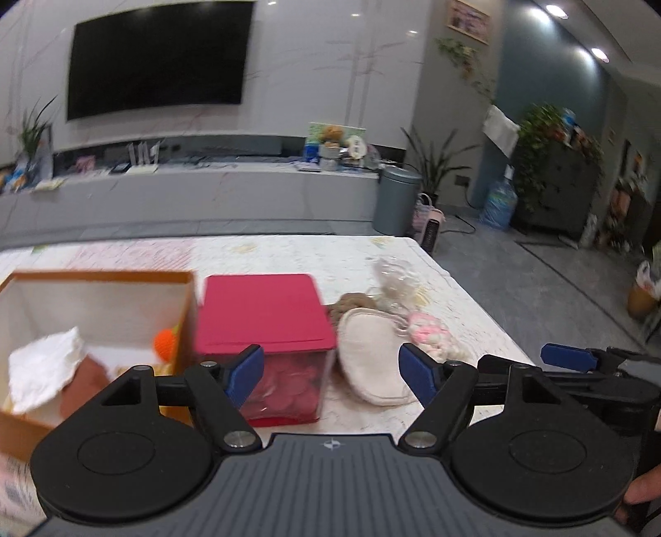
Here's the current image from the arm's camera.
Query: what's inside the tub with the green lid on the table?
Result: the lid is red, with reddish things inside
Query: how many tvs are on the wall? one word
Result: one
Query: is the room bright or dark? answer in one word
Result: bright
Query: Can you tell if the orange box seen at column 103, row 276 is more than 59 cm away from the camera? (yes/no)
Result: no
